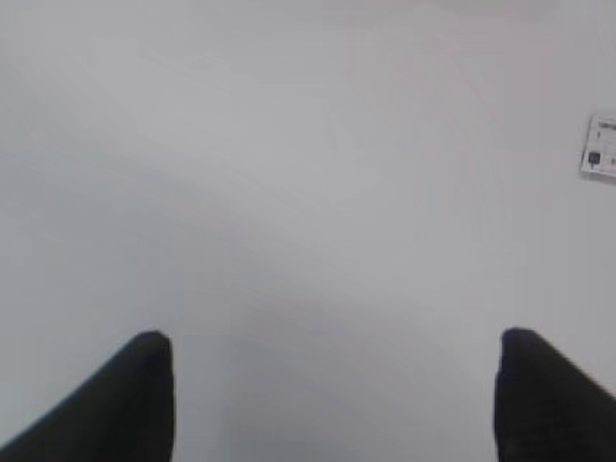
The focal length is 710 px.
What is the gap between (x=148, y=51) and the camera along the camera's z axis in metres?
0.28

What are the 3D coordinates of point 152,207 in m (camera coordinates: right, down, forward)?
(-0.061, -0.009, 0.282)

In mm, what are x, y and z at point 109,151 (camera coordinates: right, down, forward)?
(-77, -31, 277)

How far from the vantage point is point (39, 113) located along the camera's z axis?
272 millimetres

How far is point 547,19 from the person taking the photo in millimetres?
302

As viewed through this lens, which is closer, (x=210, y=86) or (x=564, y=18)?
(x=210, y=86)

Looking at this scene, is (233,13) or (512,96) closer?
(233,13)

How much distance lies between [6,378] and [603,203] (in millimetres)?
258

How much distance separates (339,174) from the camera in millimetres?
293

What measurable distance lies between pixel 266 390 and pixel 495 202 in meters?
0.12

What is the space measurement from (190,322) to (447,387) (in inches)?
4.46

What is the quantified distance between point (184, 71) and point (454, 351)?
16.3cm

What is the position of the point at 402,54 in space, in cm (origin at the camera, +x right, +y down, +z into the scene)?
(4.0, -7.4, 29.3)

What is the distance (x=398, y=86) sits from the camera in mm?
294

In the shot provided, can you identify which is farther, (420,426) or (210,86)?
(420,426)

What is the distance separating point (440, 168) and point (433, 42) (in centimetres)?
5.3

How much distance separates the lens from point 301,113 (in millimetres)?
288

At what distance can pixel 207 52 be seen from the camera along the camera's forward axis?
280 millimetres

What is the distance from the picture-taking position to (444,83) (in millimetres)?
297

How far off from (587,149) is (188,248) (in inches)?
7.00

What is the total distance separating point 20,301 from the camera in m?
0.28
